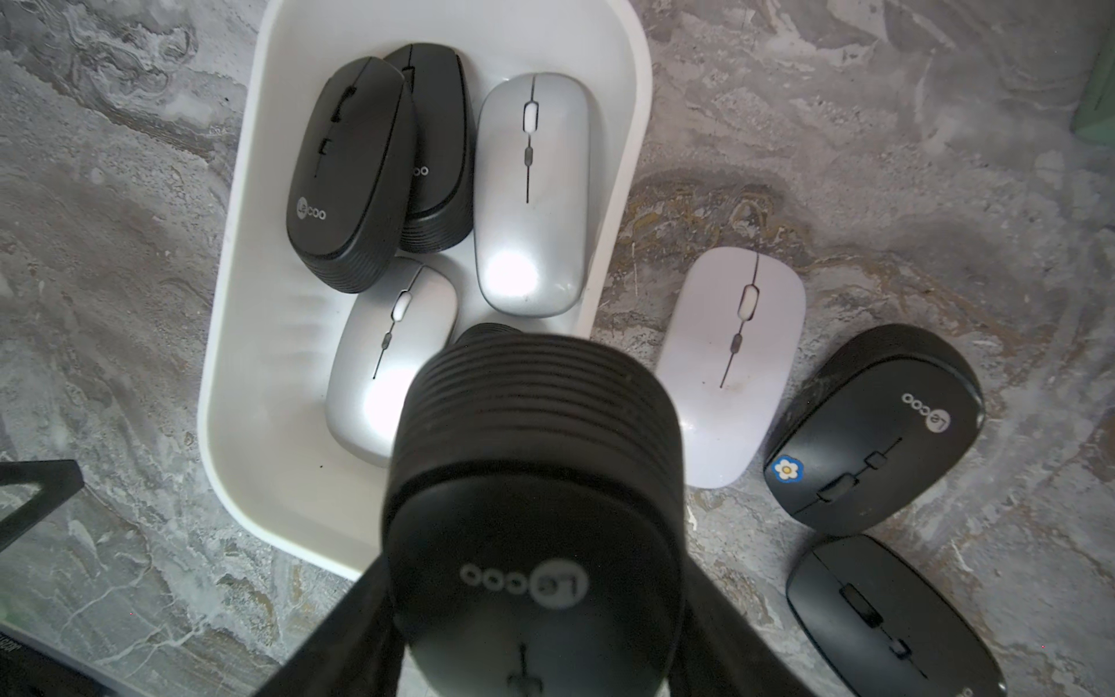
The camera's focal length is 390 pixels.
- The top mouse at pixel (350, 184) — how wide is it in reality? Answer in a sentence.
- A grasp on the top mouse at pixel (350, 184) requires a jaw opening of about 4.9 centimeters.
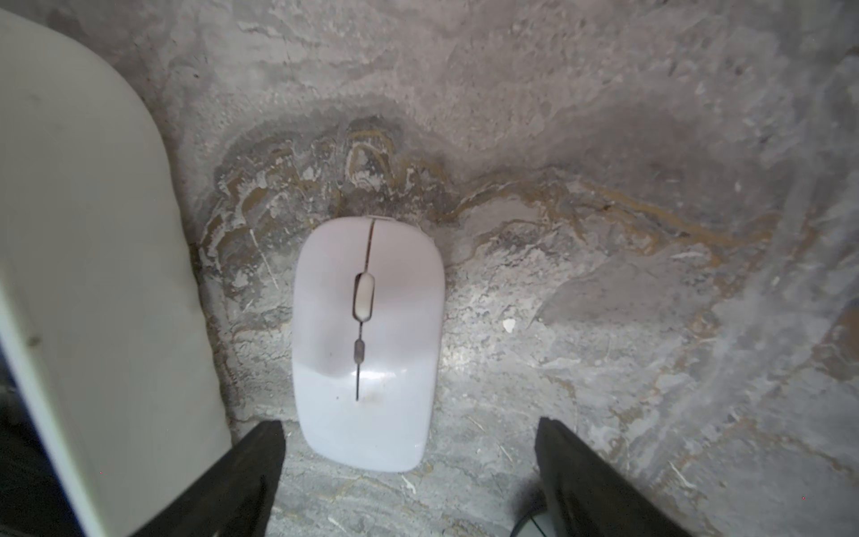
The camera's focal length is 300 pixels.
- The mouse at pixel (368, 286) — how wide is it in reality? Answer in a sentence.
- A grasp on the mouse at pixel (368, 286) requires a jaw opening of about 5.6 centimeters.
